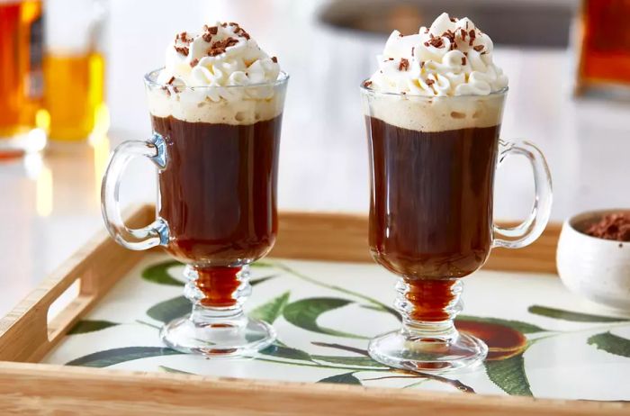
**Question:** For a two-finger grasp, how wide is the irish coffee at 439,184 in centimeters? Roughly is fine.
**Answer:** 9 cm.

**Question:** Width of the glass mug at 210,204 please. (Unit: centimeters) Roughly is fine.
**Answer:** 9 cm.

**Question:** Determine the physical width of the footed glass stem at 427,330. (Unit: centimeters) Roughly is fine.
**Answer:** 6 cm.

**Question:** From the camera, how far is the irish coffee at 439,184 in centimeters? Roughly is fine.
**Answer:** 95 cm.

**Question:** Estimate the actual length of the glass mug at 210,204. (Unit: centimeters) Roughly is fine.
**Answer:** 14 cm.

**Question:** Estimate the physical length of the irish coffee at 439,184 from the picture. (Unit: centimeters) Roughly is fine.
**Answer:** 19 cm.

